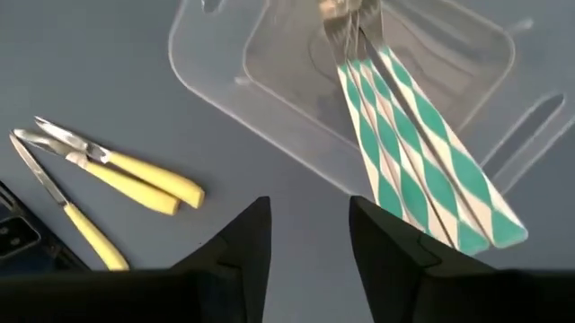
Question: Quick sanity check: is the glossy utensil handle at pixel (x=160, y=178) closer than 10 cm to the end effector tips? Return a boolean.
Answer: False

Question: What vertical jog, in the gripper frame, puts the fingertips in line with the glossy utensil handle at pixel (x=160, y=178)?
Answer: 5.9 cm down

